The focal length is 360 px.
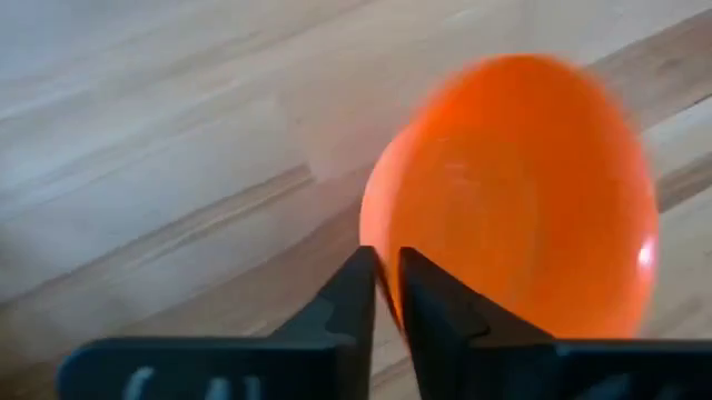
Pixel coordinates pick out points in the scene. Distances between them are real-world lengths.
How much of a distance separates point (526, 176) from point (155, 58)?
6.78 inches

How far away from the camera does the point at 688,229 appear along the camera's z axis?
0.204 meters

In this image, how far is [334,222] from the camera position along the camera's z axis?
17.0 cm

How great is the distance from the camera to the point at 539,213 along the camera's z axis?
0.529ft

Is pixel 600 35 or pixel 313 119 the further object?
pixel 600 35

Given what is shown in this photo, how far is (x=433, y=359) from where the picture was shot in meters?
0.072

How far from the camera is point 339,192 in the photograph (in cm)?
17.1

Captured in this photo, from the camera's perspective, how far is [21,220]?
14.8cm

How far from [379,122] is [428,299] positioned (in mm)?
116

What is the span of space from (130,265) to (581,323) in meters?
0.191

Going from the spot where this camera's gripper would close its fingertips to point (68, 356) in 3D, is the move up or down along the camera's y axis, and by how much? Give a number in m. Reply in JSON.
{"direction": "down", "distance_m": 0.045}

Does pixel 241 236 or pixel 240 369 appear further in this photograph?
pixel 241 236

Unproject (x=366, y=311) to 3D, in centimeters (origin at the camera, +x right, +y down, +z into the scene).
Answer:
(0.1, 2.1, 6.9)

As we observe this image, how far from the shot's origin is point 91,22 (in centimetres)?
15.3

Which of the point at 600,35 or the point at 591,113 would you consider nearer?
the point at 591,113

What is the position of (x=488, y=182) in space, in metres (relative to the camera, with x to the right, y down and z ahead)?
(0.058, -0.009, 0.160)

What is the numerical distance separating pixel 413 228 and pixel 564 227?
6.7 cm

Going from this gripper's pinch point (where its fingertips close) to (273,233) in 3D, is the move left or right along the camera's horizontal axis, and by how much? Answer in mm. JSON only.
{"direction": "left", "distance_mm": 49}

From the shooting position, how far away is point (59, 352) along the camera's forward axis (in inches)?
5.92

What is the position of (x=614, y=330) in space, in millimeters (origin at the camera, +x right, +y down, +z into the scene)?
(99, 49, 138)

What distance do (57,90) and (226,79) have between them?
6.9 cm

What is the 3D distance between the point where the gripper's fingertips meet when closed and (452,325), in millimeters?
47

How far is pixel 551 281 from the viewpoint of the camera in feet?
0.507

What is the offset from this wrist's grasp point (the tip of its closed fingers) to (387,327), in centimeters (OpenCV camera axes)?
(0.4, 4.1, 6.5)

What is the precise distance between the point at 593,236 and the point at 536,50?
4.02 inches

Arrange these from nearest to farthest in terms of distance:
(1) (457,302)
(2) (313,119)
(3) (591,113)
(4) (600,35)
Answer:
(1) (457,302)
(3) (591,113)
(2) (313,119)
(4) (600,35)

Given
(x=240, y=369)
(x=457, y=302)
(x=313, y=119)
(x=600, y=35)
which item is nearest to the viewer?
(x=240, y=369)
